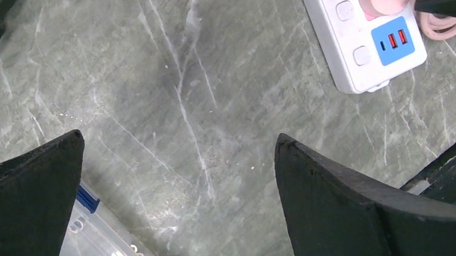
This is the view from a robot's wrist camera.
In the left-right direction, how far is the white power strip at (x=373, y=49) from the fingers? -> 163mm right
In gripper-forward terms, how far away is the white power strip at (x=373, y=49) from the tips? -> 131mm
